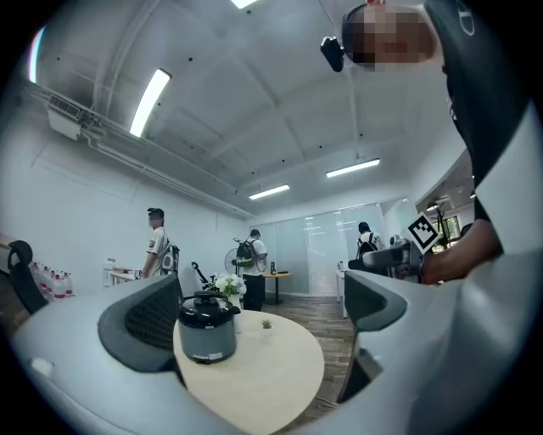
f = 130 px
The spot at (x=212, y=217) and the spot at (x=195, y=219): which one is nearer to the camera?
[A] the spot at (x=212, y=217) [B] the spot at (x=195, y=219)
B
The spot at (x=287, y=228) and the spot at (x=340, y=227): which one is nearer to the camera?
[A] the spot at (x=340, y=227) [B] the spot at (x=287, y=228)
A
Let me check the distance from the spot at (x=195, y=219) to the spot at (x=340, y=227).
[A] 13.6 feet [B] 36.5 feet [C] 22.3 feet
A
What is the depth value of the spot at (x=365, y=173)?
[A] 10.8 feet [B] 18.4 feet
A
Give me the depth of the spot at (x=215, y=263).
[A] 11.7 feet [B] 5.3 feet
A
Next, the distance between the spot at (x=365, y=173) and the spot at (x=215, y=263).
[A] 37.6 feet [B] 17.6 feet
B
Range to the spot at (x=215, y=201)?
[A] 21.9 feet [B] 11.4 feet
B
